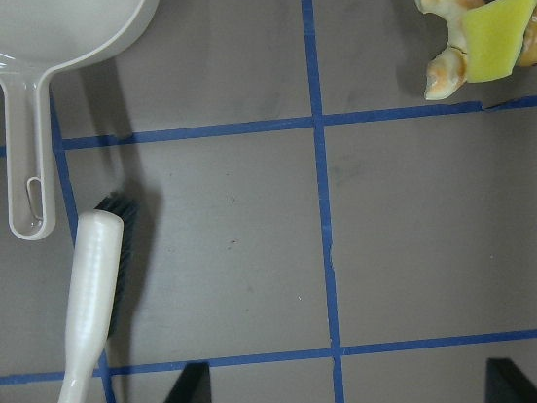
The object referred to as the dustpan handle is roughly 125 mm long.
